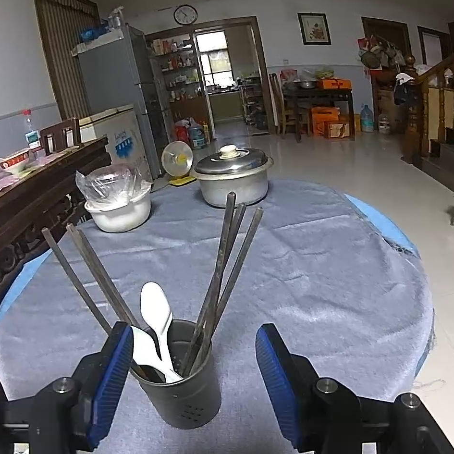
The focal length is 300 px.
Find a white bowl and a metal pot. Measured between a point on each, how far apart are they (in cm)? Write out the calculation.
White bowl: at (124, 218), depth ≈ 72.7 cm
Metal pot: at (239, 171), depth ≈ 68.9 cm
Offset in the image plane ≈ 30.5 cm
Depth offset = 72.7 - 68.9 = 3.8 cm
Distance = √(offset in the image plane² + depth offset²) = √(30.5² + 3.8²) = 30.7 cm
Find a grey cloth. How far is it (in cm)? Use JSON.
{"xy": [348, 301], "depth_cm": 39.6}
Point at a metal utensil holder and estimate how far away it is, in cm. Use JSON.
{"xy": [188, 403], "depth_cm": 25.7}
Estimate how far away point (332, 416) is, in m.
0.062
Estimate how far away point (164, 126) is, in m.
3.577
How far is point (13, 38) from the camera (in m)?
1.637
